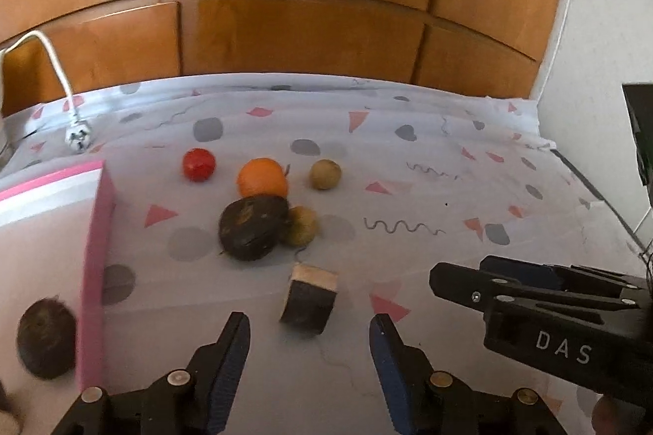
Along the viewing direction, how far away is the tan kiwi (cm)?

24.3 cm

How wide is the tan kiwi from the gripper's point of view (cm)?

2.8 cm

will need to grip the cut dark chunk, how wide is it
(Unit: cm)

2.2 cm

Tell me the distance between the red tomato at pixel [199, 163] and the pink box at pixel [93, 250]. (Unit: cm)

11.3 cm

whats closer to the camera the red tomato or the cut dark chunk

the cut dark chunk

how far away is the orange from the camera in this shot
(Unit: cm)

20.4 cm

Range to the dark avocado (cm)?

17.2 cm

